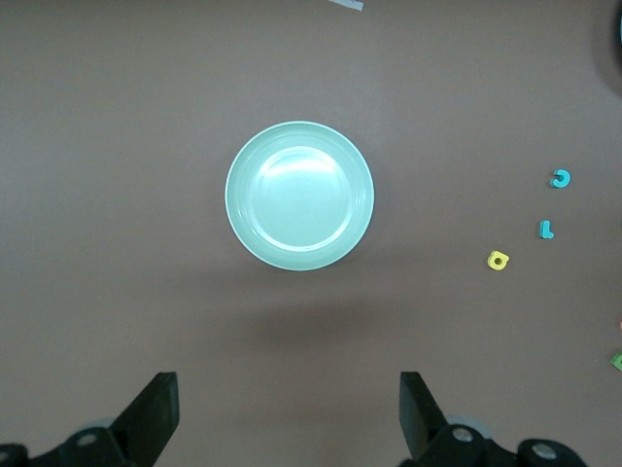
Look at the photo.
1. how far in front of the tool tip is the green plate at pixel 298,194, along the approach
36.5 cm.
